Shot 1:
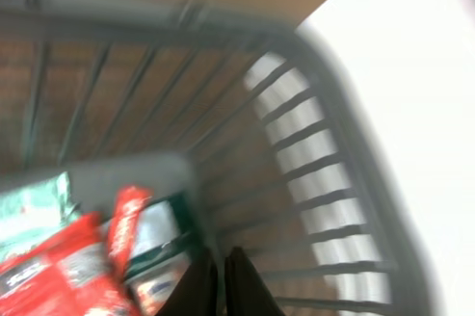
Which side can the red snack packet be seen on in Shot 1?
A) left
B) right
A) left
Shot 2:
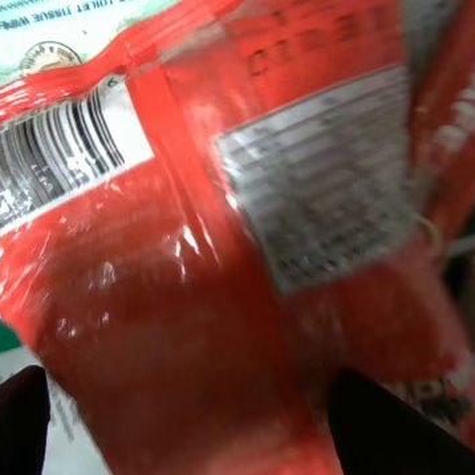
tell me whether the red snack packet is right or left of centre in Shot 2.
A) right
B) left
B) left
